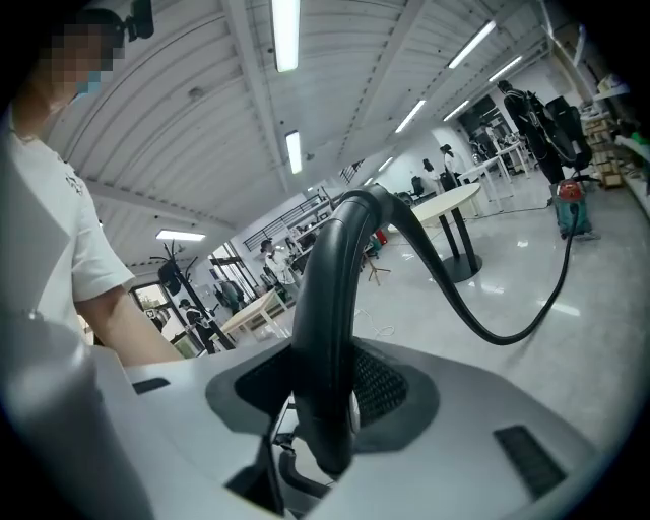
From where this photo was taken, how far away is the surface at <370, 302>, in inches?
About 77.9 inches.
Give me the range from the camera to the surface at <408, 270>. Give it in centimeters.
Around 206.9 centimeters.
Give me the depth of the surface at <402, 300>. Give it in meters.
About 1.596 meters from the camera.
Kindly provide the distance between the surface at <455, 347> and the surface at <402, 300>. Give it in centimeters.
Best guess: 84.7 centimeters.
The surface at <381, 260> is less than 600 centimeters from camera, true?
Yes
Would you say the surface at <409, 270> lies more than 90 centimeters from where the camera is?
Yes
